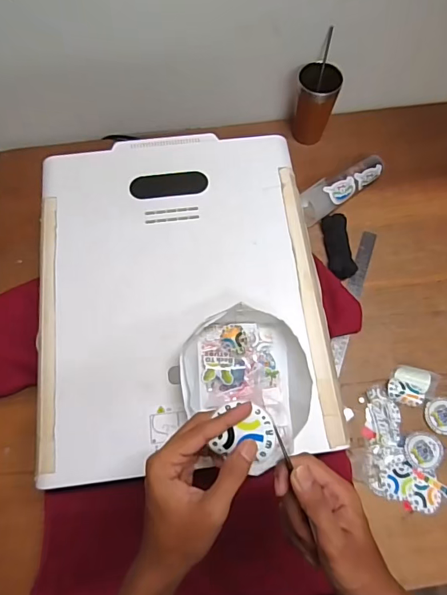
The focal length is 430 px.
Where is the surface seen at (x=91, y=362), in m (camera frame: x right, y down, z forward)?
(-0.180, 0.089, 0.592)

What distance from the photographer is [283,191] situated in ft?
2.250

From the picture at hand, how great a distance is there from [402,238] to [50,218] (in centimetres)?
64.1

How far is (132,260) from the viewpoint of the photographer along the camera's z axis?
2.114 ft

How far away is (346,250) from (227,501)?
581 mm

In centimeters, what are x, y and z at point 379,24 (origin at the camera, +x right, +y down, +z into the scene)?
(33.5, -58.4, 92.8)

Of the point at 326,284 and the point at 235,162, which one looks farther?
the point at 326,284

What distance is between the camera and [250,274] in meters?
0.634

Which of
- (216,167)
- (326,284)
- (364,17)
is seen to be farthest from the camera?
(364,17)

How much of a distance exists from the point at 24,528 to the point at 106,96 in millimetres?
898

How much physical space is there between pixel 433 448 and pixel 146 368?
0.483 metres

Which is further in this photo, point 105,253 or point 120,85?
point 120,85

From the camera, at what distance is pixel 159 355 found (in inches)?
23.23

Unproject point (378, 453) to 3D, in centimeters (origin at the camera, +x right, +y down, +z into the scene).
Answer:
(25.1, 25.4, 70.4)

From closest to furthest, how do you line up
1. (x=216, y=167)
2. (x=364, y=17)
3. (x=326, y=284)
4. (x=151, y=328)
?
(x=151, y=328), (x=216, y=167), (x=326, y=284), (x=364, y=17)

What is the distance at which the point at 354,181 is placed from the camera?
847 millimetres

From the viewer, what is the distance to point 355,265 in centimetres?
80.4

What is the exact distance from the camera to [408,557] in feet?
2.174

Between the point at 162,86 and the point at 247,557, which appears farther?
the point at 162,86

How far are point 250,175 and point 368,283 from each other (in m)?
0.309

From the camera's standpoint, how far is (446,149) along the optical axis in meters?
0.936

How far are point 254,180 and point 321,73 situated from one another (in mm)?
317

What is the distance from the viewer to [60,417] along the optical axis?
1.857ft
